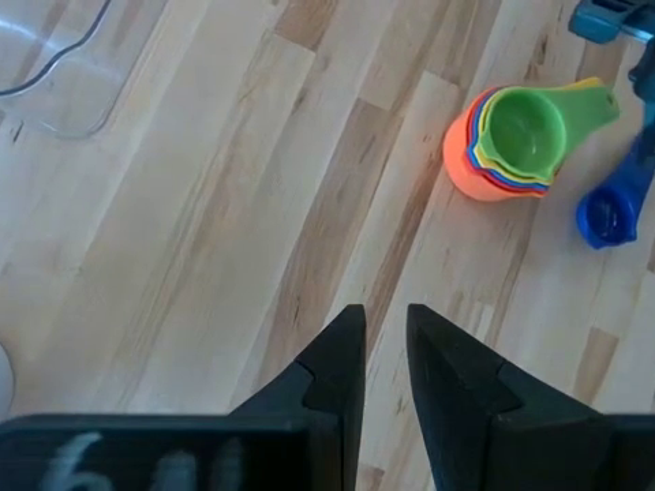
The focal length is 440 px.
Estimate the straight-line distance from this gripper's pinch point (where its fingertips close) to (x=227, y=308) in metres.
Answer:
0.24

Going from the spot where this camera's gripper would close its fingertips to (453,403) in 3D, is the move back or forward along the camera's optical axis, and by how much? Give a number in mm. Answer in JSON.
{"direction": "back", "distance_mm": 37}

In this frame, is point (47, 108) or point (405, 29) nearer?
point (47, 108)

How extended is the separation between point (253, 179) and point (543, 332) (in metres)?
0.28

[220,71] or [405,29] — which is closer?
[220,71]

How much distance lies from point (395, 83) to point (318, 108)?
7.0 cm

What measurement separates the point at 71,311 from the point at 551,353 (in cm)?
38.1

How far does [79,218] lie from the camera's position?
12.73 inches

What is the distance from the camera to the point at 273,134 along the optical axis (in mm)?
351

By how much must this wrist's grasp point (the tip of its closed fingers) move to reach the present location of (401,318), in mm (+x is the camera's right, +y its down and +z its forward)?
(45, 39, 245)

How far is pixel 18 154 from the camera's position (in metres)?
0.32

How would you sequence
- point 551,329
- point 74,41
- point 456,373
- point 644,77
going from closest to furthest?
point 456,373 → point 644,77 → point 74,41 → point 551,329

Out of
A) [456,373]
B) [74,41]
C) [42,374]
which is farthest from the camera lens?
[74,41]

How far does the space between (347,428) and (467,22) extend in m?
0.41

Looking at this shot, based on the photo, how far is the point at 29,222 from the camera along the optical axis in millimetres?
318

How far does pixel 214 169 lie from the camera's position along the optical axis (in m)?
0.34

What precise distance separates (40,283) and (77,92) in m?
0.14

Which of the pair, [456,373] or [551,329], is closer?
[456,373]

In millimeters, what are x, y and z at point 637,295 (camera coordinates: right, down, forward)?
(287, 46, 390)

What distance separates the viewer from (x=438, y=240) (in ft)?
1.20

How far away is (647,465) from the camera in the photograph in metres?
0.04

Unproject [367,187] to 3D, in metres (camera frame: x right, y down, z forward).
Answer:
(0.033, -0.047, 0.359)

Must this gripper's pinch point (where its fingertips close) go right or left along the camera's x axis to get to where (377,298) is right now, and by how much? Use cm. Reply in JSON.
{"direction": "right", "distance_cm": 2.5}

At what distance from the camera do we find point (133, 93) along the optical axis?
1.106 ft

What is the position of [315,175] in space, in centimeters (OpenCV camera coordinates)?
(-0.9, -5.6, 35.3)

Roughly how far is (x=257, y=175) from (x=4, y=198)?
0.17 metres

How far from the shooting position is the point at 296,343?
33.9 cm
